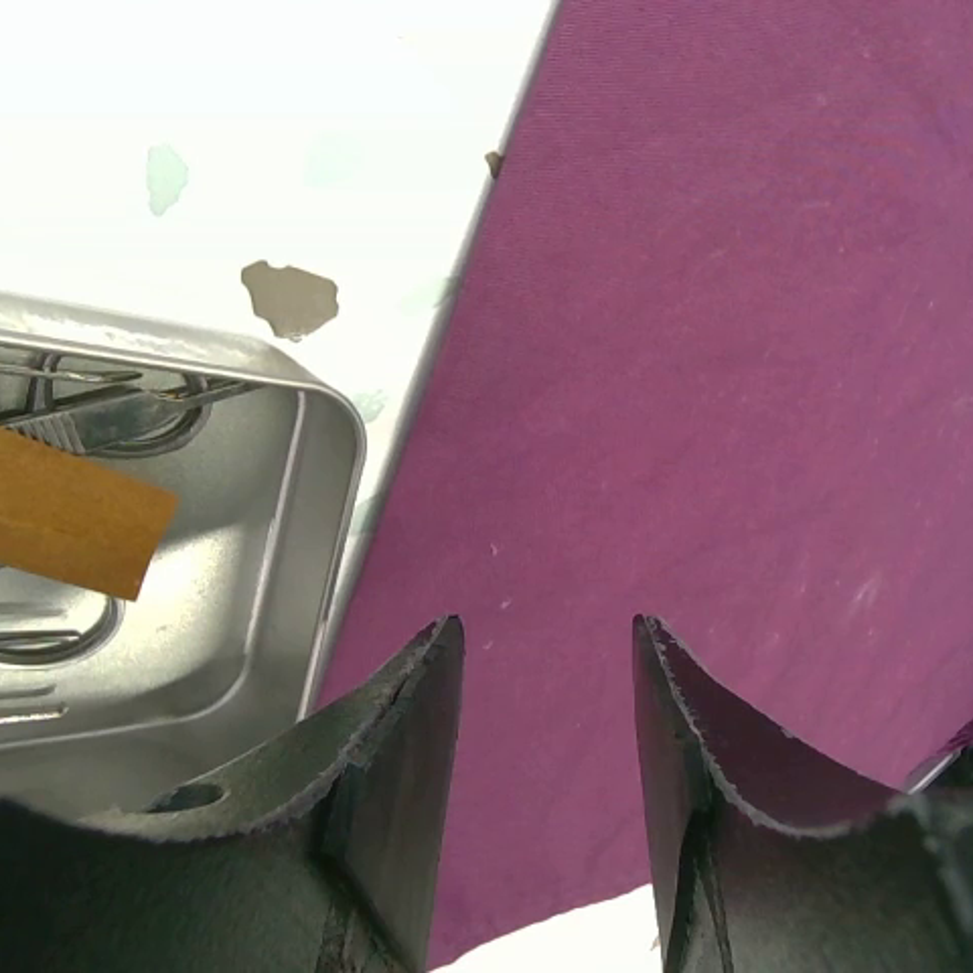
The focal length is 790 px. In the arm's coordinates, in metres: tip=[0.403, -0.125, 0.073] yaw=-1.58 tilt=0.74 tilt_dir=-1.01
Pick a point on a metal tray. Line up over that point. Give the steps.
Metal tray: pixel (211, 663)
Where the gripper would land: (408, 508)
Gap right in the image ≈ -0.050 m
Gap up in the image ≈ -0.024 m
Image right, in the arm's axes = (cos(yaw), sin(yaw)) = (cos(-1.58), sin(-1.58)) = (-0.009, -1.000)
Image up, in the arm's axes = (-sin(yaw), cos(yaw)) = (1.000, -0.009)
Move = gap right × image right + gap up × image up = -0.050 × (-0.009, -1.000) + (-0.024) × (1.000, -0.009) = (-0.024, 0.050) m
Goal = tip + move = (0.403, -0.125) + (-0.024, 0.050) = (0.379, -0.075) m
Distance to move = √((-0.024)² + 0.050²) = 0.055 m
Lined up to begin with (within 0.02 m)? 0.055 ≥ 0.02, so no
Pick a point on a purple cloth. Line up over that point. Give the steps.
Purple cloth: pixel (793, 384)
Where the gripper would land: (408, 508)
Gap right in the image ≈ 0.143 m
Gap up in the image ≈ 0.001 m
Image right, in the arm's axes = (cos(yaw), sin(yaw)) = (cos(-1.58), sin(-1.58)) = (-0.009, -1.000)
Image up, in the arm's axes = (-sin(yaw), cos(yaw)) = (1.000, -0.009)
Move = gap right × image right + gap up × image up = 0.143 × (-0.009, -1.000) + 0.001 × (1.000, -0.009) = (0.000, -0.143) m
Goal = tip + move = (0.403, -0.125) + (0.000, -0.143) = (0.403, -0.268) m
Distance to move = √(0.000² + (-0.143)²) = 0.143 m
Lined up to begin with (within 0.02 m)? 0.143 ≥ 0.02, so no
